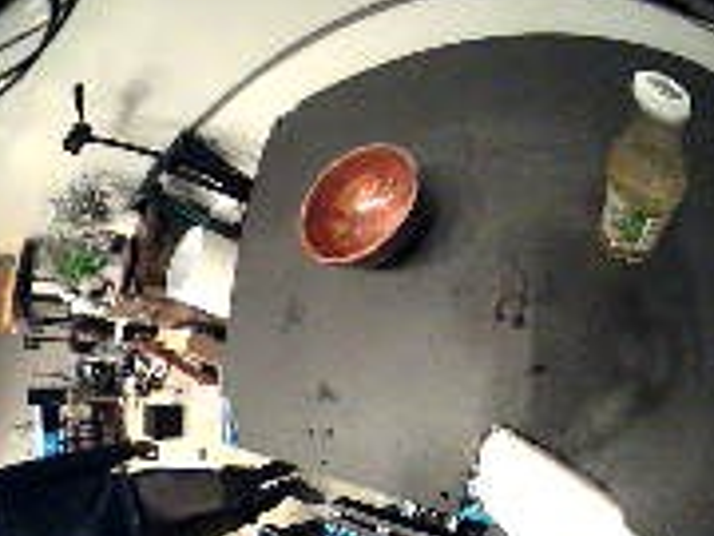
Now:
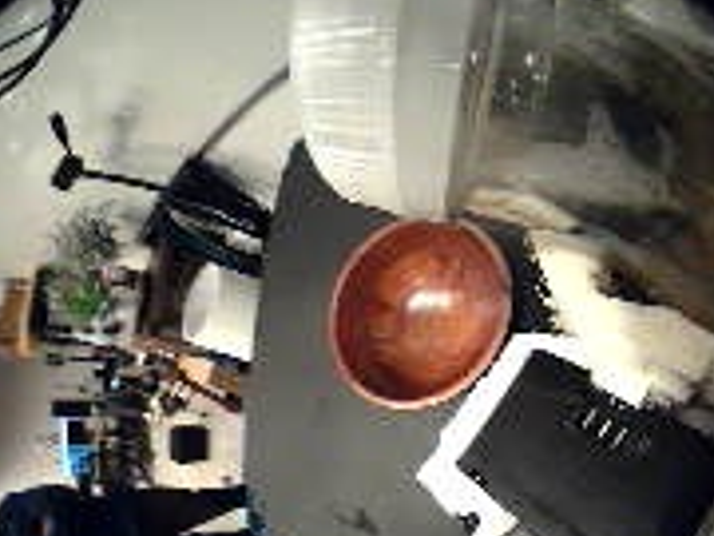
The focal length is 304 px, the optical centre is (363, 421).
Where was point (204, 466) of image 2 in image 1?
[180, 442]
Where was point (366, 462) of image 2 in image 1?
[328, 340]
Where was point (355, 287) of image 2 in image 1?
[319, 198]
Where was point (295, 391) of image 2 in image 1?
[270, 300]
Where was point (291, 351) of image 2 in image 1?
[266, 261]
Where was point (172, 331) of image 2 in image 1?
[156, 290]
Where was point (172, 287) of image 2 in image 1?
[158, 250]
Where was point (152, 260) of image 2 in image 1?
[141, 224]
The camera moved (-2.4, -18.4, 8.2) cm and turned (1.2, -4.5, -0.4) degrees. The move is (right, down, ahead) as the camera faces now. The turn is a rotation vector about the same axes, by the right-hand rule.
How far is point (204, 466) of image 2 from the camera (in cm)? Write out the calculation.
Same point in image 1: (180, 442)
Lens distortion: too large to triangulate
Depth ≈ 293.2 cm
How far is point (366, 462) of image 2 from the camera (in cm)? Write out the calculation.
Same point in image 1: (328, 340)
Lens distortion: small
Corrected for the turn = (328, 340) rotated by (-1.2, 4.5, 0.4) degrees = (353, 347)
Disparity in y = 347 − 462 = -115 px
Pixels from centre = 347 − 421 = -74 px
Depth = (focal length × move down − pixels from centre × move ahead) / disparity = (304 × (-18.4) − (-74) × 8.2) / (-115) = (-5593.6 − (-606.8)) / (-115) = -4986.8 / (-115) = 43.4 cm
